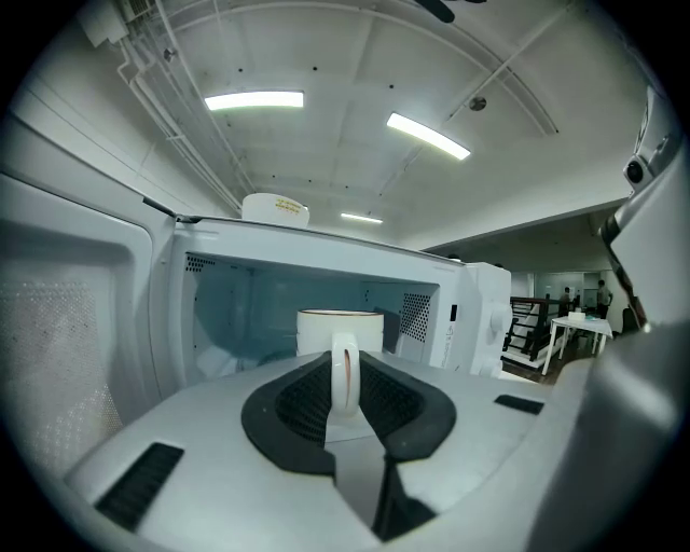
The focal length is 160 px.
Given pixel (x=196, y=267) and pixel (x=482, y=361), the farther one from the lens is pixel (x=482, y=361).
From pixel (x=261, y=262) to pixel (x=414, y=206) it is two hundred nine inches.
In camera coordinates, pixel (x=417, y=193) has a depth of one hundred sixty-three inches.
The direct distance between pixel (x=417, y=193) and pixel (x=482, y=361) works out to one hundred ninety-eight inches.
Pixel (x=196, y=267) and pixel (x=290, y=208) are five inches apart.
